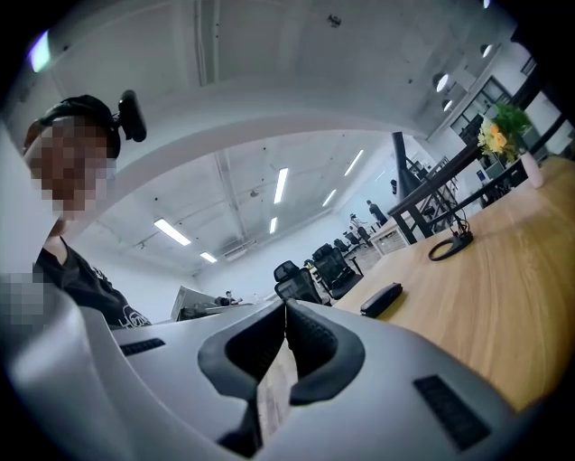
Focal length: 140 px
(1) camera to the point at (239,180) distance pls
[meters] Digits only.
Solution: 3.15
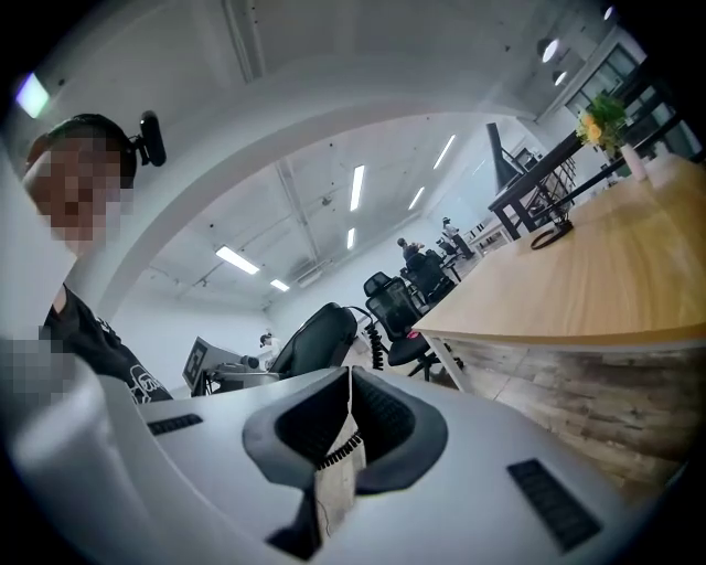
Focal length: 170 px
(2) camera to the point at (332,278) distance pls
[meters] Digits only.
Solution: 5.44
